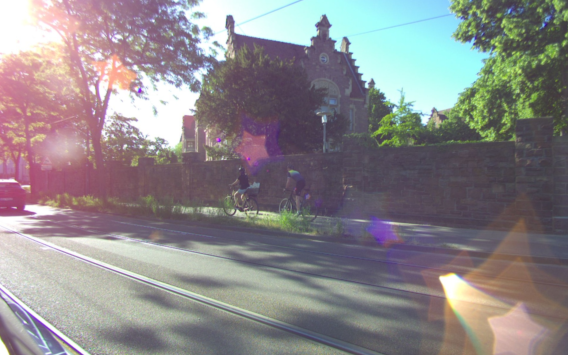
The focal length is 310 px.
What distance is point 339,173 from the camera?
10892mm

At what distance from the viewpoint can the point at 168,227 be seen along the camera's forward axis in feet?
33.0

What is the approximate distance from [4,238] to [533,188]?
13.6 m

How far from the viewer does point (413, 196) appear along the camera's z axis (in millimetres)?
9387

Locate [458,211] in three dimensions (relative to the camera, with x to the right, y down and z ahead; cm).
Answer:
(487, 92, 863)

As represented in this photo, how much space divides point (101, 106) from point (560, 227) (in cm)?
1735

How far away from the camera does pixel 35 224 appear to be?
10.9 m

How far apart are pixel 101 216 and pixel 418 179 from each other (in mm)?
13063

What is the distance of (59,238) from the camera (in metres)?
8.12

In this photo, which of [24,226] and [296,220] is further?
[24,226]

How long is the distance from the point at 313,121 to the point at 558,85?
1198 cm

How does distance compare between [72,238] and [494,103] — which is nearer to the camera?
[72,238]

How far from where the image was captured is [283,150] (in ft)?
62.4

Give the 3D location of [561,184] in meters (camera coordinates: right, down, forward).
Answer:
(6.56, 0.15, 7.38)

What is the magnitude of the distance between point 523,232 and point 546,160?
1.77 meters

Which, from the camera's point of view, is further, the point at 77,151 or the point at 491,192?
the point at 77,151

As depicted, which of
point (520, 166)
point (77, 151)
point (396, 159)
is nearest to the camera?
point (520, 166)

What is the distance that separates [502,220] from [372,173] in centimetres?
368

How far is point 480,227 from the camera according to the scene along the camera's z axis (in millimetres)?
8278

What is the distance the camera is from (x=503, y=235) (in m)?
7.40

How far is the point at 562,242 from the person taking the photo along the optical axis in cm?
639

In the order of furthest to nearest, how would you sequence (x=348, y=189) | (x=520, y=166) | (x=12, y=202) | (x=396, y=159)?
(x=12, y=202) → (x=348, y=189) → (x=396, y=159) → (x=520, y=166)

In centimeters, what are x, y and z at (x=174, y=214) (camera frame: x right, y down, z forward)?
(-403, 131, 1113)
